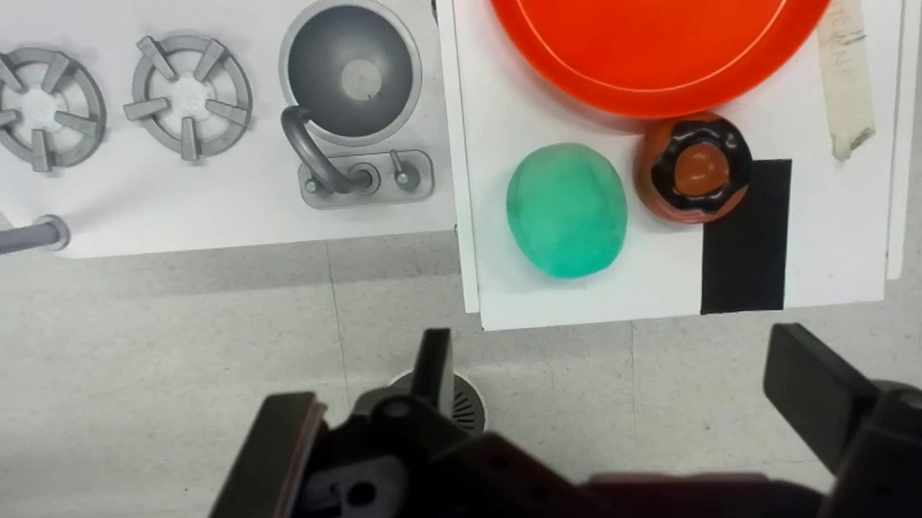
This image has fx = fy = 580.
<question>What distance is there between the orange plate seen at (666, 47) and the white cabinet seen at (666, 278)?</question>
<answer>approx. 13 centimeters</answer>
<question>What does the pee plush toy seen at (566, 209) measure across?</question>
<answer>approx. 6 centimeters</answer>
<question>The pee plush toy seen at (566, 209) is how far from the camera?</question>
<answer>approx. 28 centimeters</answer>
